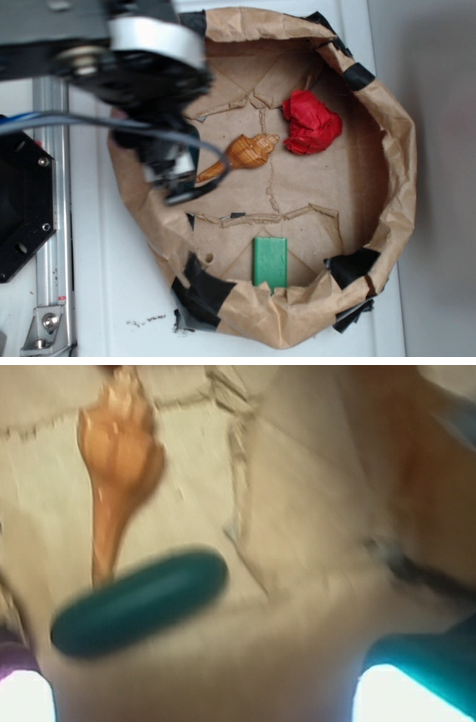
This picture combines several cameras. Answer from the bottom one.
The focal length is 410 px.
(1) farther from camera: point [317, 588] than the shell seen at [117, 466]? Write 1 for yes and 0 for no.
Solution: 1
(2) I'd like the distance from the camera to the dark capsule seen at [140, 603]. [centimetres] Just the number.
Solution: 14.6
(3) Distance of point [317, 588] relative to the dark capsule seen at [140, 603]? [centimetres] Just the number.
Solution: 7.5
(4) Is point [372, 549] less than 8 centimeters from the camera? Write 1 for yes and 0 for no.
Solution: 0
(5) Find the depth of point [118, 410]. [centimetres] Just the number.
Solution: 14.4
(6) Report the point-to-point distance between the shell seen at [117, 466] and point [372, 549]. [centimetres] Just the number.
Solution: 11.1
